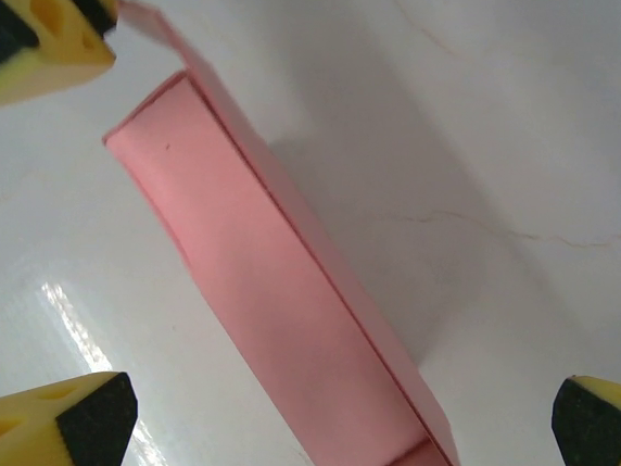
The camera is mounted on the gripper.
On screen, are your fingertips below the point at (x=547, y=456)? no
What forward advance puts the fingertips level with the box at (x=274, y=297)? 0.047 m
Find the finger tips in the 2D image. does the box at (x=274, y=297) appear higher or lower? higher
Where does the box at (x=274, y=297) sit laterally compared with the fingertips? 0.023 m left
